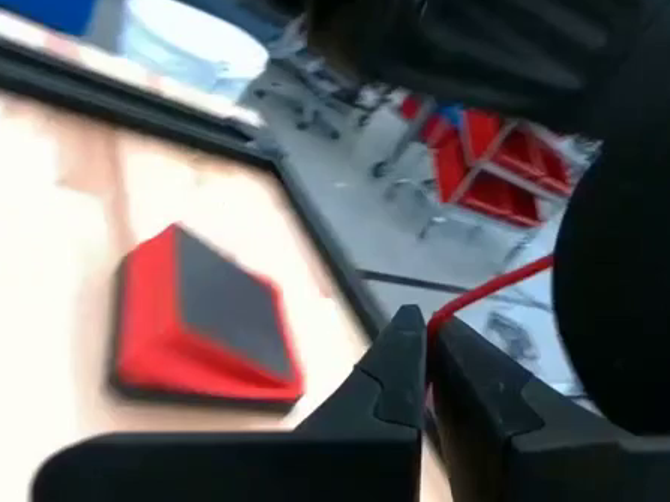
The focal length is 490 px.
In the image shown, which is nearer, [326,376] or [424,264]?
[326,376]

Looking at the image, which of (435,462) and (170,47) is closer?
(435,462)

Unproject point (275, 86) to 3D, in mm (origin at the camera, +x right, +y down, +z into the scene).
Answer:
(-415, -1164, 3471)

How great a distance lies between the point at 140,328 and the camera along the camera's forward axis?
270 millimetres

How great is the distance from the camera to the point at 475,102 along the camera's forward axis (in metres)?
0.091

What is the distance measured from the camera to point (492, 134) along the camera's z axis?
9.133 ft

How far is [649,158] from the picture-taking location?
8.0 cm

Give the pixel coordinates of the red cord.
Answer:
(456, 303)

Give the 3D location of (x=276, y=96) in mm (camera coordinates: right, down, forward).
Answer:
(-415, -1119, 3566)

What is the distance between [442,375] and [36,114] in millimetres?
452

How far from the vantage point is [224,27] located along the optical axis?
166.7 centimetres

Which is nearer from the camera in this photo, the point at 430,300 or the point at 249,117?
the point at 249,117

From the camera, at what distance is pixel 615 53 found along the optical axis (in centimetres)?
8.0

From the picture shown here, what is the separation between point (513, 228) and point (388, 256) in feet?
4.576

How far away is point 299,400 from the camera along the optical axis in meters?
0.326

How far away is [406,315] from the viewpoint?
10.1 centimetres

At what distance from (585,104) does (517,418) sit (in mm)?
59

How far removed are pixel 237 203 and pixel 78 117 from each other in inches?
6.14
